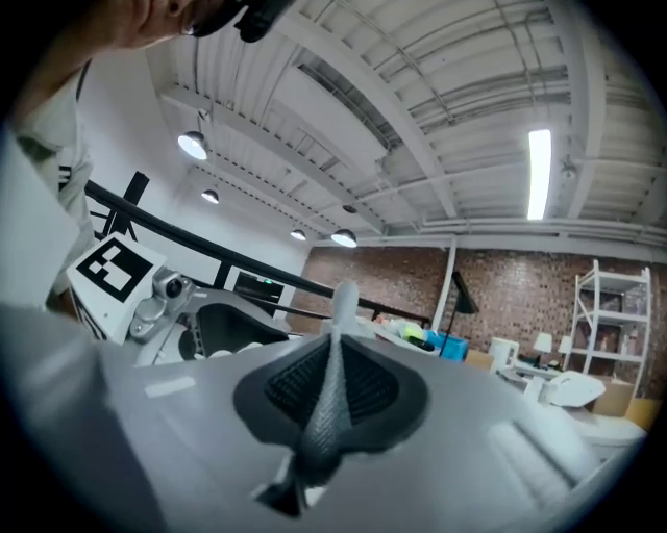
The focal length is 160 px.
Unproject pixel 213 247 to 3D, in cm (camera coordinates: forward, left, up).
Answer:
(69.8, 65.0, 6.2)

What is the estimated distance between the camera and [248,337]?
15.3 cm

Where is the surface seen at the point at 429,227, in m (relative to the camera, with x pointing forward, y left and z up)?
(2.654, -1.740, 0.590)

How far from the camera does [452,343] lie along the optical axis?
2.416 ft

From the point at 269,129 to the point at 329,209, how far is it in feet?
7.903

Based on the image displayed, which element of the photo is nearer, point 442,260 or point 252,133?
point 252,133

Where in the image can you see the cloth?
(331, 401)

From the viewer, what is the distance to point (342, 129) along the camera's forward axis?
153.2cm

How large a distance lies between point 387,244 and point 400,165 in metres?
2.029

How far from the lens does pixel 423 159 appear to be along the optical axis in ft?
5.030

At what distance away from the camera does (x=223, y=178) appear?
12.517ft

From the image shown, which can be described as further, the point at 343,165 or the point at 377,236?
the point at 377,236

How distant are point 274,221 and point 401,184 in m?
4.179

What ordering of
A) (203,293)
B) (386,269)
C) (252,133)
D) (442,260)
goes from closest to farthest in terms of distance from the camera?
(203,293) → (252,133) → (442,260) → (386,269)

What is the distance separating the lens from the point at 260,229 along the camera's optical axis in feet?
15.754

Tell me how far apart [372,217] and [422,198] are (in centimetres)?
134.3

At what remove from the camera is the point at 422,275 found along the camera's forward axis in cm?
280.0

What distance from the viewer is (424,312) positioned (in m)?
2.486
